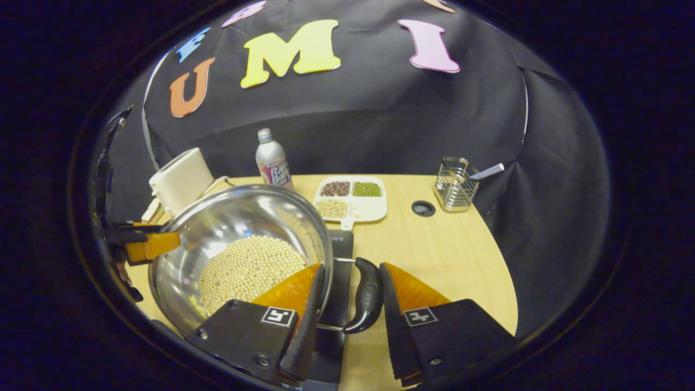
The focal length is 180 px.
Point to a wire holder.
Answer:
[455, 183]

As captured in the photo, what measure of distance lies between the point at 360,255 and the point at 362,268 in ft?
0.474

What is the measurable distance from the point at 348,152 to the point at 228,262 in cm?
51.3

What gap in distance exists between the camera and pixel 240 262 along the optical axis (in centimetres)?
18.1

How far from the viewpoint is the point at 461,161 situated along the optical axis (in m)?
0.336

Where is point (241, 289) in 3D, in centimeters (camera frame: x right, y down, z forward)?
(-12.0, 11.5, 14.4)

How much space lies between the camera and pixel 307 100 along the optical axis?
46.9 cm

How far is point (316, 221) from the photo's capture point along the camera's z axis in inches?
6.88

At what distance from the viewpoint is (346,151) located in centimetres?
57.5

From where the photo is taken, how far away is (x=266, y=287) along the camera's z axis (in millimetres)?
152

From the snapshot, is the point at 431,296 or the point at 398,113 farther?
the point at 398,113

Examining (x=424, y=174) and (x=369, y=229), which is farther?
(x=424, y=174)

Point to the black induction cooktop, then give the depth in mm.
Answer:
(339, 271), 209 mm

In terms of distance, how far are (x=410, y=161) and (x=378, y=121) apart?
0.195 m

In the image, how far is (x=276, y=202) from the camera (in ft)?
0.703

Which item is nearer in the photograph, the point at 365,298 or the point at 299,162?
the point at 365,298

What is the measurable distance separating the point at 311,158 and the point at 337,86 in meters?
0.303

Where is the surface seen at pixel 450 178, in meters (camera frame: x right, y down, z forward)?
(0.213, -0.050, 0.317)

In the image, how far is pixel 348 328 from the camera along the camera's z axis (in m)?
0.086
